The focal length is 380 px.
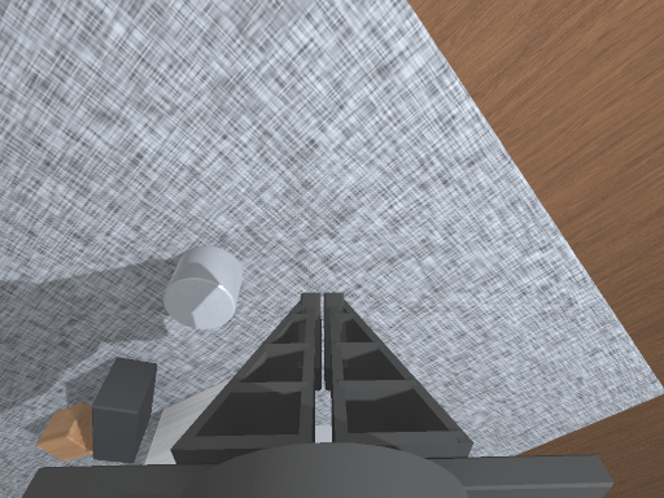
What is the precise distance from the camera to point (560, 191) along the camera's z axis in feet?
3.244

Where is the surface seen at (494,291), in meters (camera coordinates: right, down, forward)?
(0.103, 0.027, 0.239)

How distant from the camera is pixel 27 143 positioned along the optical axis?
0.565ft

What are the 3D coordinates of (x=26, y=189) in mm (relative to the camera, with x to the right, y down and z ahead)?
(-149, -29, 185)

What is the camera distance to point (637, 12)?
762 mm

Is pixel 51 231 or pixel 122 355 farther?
pixel 122 355

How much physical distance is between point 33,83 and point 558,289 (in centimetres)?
29.7

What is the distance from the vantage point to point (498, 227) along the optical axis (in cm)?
21.1

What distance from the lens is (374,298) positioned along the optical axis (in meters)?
0.238

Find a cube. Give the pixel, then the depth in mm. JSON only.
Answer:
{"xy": [69, 433], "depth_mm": 263}

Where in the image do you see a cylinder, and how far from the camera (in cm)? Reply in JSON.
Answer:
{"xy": [204, 288], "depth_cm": 18.8}

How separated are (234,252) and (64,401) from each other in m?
0.195

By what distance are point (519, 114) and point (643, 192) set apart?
0.447m

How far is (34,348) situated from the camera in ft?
0.813

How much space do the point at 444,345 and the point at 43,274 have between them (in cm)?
25.3

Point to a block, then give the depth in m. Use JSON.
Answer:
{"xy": [122, 410], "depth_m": 0.230}

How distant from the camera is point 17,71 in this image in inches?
6.13

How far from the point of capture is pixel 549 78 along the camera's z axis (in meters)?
0.827

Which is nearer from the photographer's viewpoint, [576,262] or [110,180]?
[110,180]
